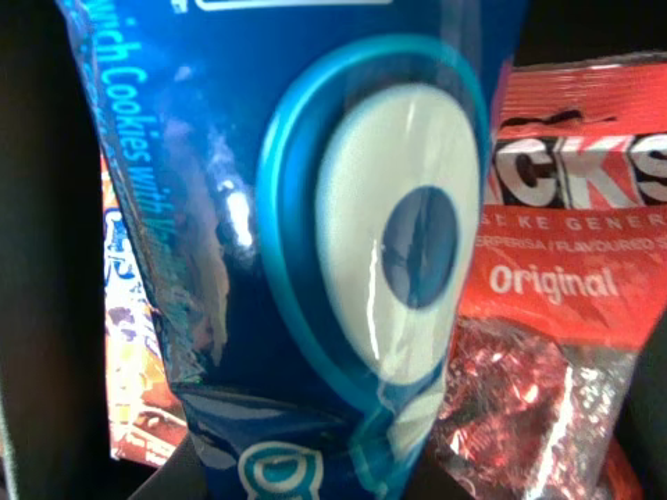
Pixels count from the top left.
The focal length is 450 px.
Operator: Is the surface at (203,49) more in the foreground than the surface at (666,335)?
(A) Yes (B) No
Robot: A
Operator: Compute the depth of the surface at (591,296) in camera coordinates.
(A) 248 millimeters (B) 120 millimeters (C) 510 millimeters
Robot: B
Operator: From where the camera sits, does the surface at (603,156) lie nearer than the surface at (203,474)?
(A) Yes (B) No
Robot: B
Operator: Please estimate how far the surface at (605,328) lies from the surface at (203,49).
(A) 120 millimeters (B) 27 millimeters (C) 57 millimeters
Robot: A
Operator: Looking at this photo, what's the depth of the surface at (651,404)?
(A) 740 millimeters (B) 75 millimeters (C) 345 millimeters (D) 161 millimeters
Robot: D
